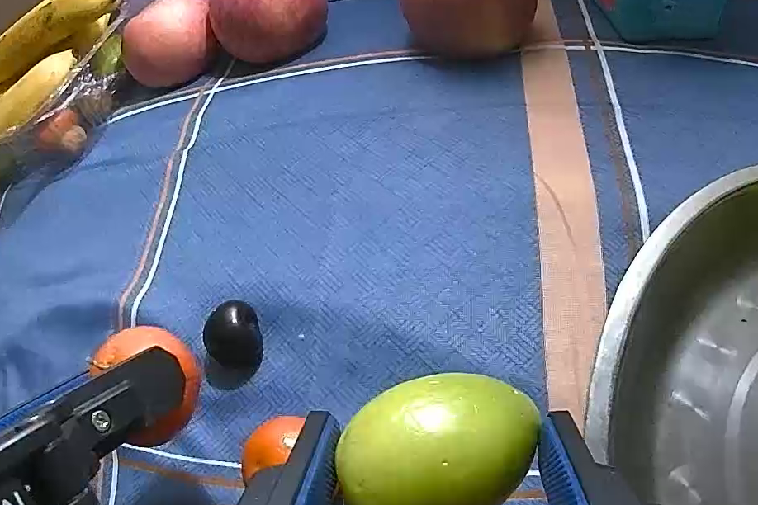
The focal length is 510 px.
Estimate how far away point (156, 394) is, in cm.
12.6
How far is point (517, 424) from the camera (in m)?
0.116
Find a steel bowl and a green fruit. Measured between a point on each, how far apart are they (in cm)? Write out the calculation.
Steel bowl: at (714, 410), depth ≈ 17.1 cm
Green fruit: at (434, 450), depth ≈ 10.6 cm
Offset across the image ≈ 10.9 cm
Depth offset = 17.1 - 10.6 = 6.5 cm
Distance = sqrt(offset across the image^2 + depth offset^2) = sqrt(10.9^2 + 6.5^2) = 12.7 cm
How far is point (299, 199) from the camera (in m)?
0.238
